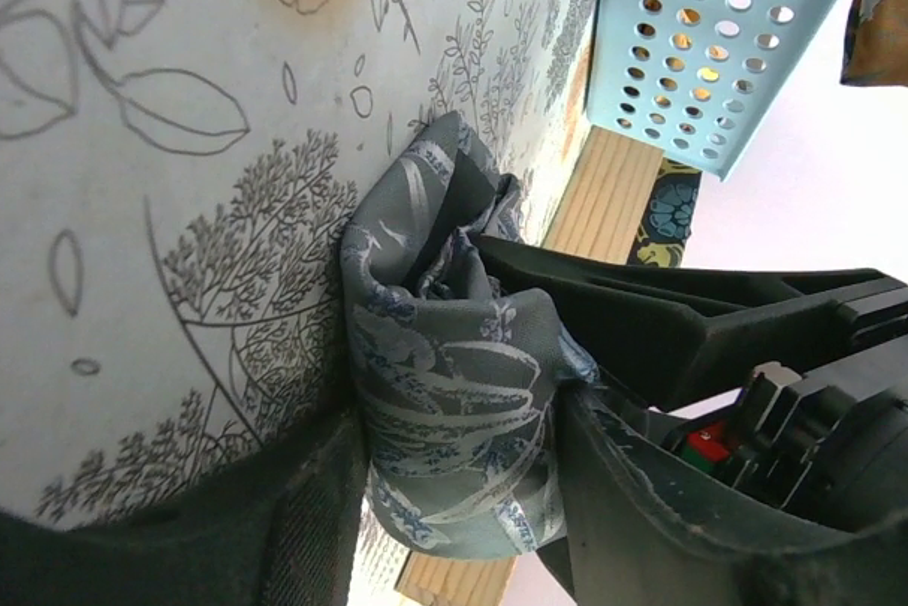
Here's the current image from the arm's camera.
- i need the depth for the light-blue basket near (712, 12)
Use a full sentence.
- The camera sees the light-blue basket at a depth of 24.5 cm.
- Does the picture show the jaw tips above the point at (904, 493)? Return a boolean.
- True.
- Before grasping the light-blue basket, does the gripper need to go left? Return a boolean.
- false
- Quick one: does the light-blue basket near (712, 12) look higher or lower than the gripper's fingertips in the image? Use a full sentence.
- In the image, the light-blue basket near (712, 12) appears higher than the gripper's fingertips.
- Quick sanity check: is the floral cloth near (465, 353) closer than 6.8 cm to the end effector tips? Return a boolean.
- true
